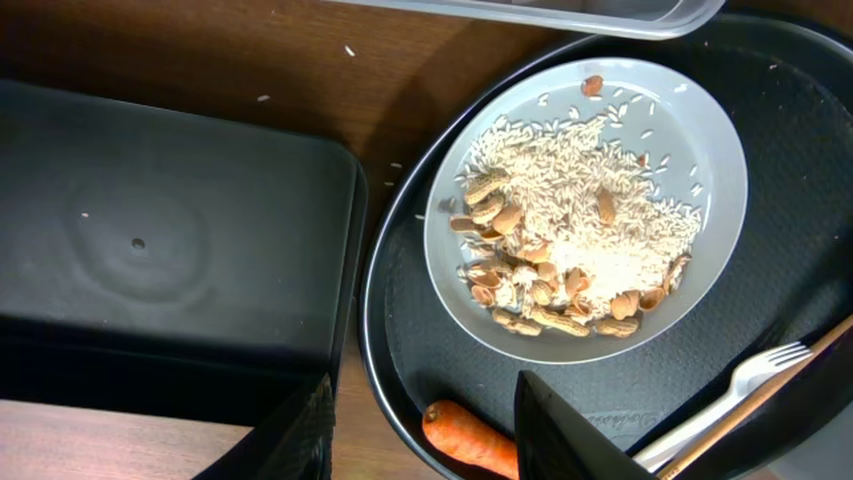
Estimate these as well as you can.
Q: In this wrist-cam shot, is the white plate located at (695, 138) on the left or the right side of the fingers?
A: Right
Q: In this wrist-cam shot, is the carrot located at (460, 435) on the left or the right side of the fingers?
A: Right
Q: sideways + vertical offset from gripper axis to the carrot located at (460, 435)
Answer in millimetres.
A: Right: 23 mm, down: 178 mm
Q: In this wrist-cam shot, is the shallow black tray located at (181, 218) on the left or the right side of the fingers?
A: Left
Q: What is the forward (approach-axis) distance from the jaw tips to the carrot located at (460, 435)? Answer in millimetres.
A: 137 mm
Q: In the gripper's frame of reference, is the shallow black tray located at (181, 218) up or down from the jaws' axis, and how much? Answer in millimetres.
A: Down: 30 mm
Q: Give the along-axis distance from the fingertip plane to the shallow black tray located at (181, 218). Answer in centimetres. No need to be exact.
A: 17 cm
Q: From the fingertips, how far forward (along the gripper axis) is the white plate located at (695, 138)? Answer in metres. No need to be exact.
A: 0.17 m
